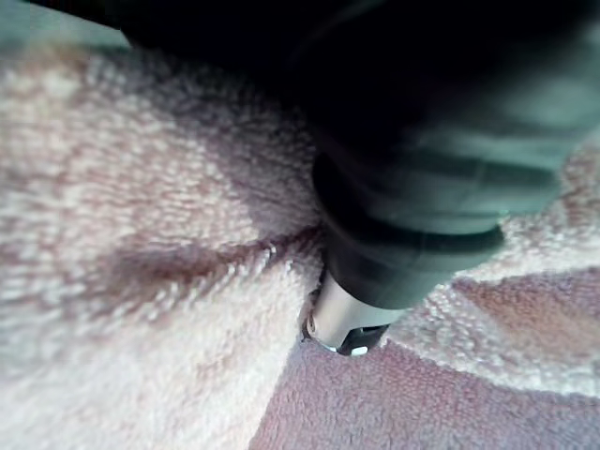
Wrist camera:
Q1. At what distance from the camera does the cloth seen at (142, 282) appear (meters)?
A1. 0.081 meters

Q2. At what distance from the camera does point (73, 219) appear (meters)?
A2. 0.075 meters

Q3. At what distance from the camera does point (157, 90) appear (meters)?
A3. 0.088 meters

